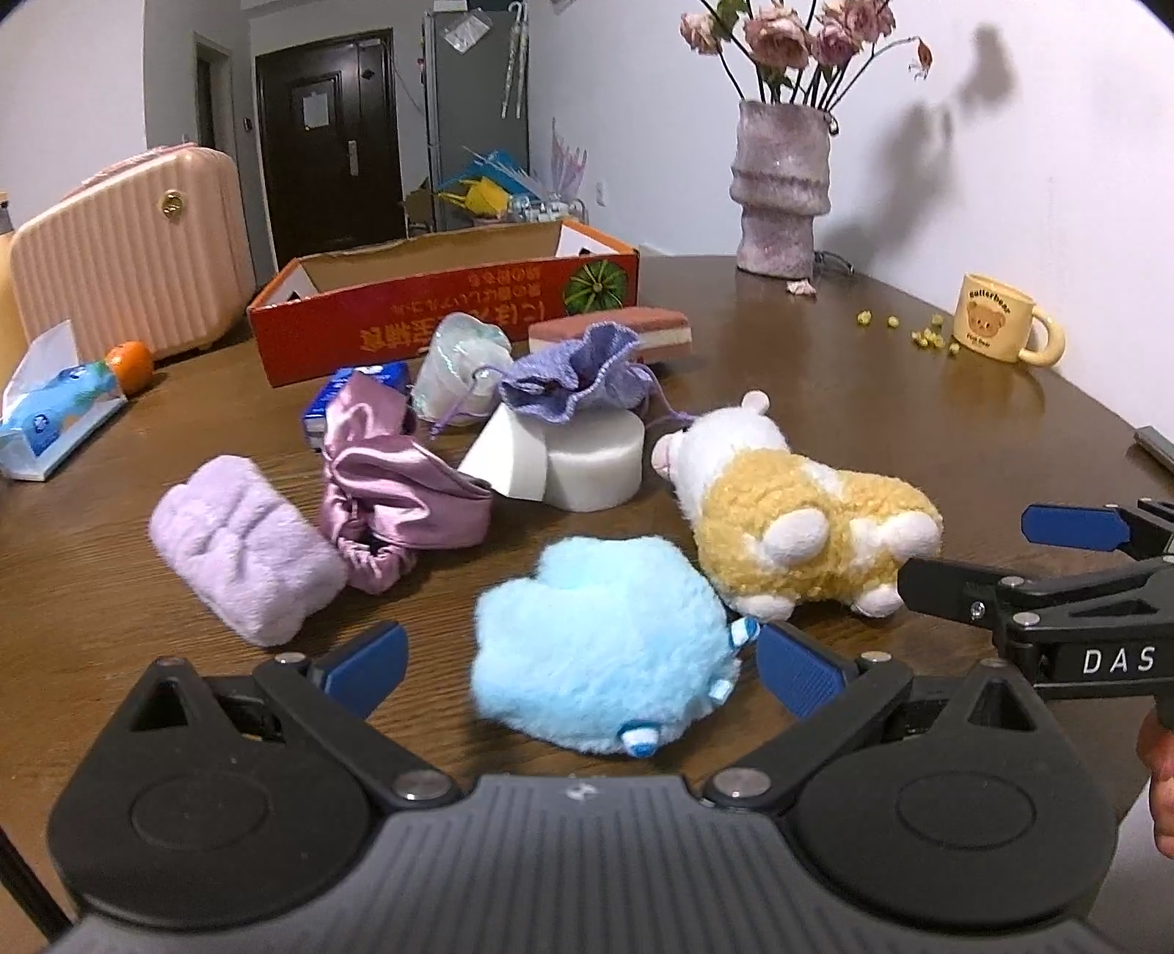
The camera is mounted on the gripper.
**A tight bounding box around the fluffy light-blue plush must grow to also include the yellow-and-white plush animal. Which side edge has to be pushed outward, the right or left one?**
Right

**If a vertical line swept across the image from right to left, which would it hit last: the yellow-and-white plush animal or the fluffy light-blue plush?**
The fluffy light-blue plush

**If you push the orange cardboard box near 365,306 toward the centre of the photo, on which side of it are you, left or right?**
Left

